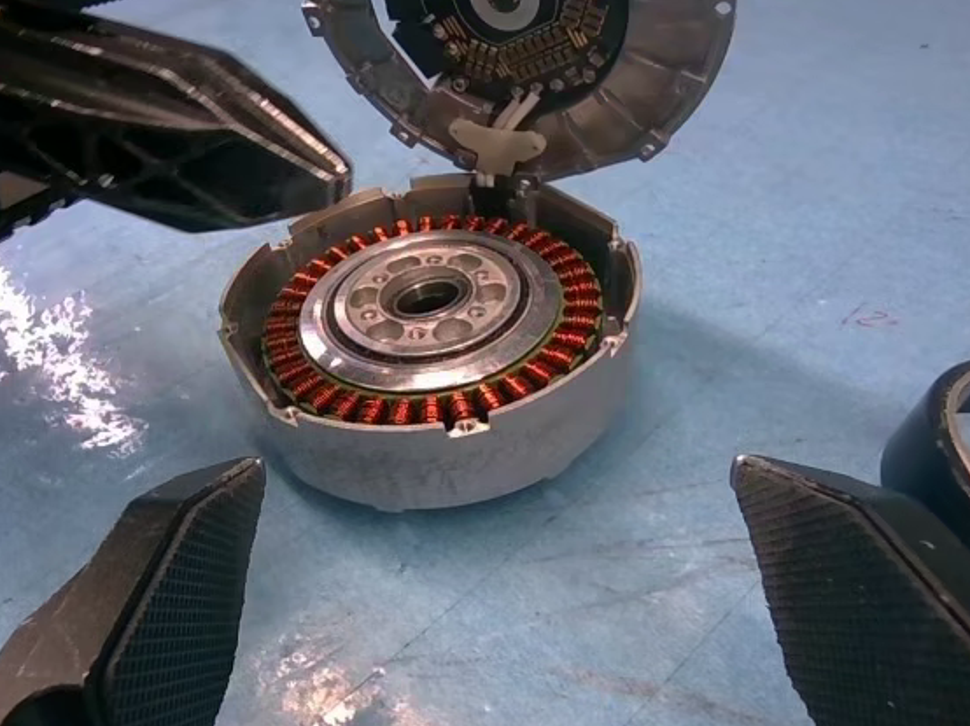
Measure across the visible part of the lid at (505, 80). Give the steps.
True span ≈ 8.6 cm
Edges: (349, 80), (713, 80)
Apparent span = 713 - 349 = 364 px
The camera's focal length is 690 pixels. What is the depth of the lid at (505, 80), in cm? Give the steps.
Depth = focal length × true span / apparent span = 690 × 8.6 / 364 = 16.3 cm
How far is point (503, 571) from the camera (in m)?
0.14
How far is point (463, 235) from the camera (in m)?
0.18
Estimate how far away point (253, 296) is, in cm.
16.9
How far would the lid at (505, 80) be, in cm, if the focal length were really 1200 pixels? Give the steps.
Depth = focal length × true span / apparent span = 1200 × 8.6 / 364 = 28.4 cm
